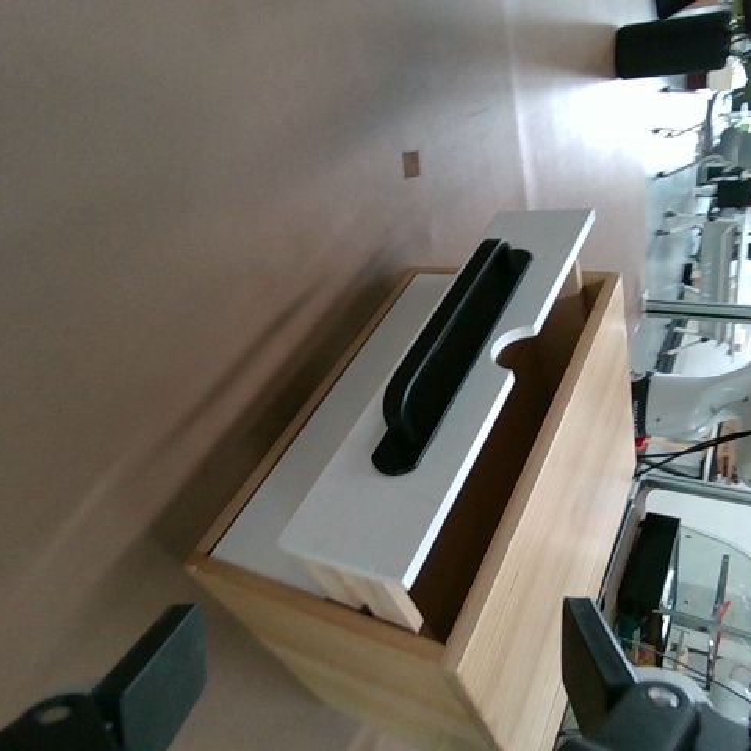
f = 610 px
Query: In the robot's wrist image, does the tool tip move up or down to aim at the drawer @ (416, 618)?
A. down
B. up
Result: A.
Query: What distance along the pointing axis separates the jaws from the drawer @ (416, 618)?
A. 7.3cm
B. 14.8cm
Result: B.
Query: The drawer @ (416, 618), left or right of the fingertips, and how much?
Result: 0.6cm to the right.
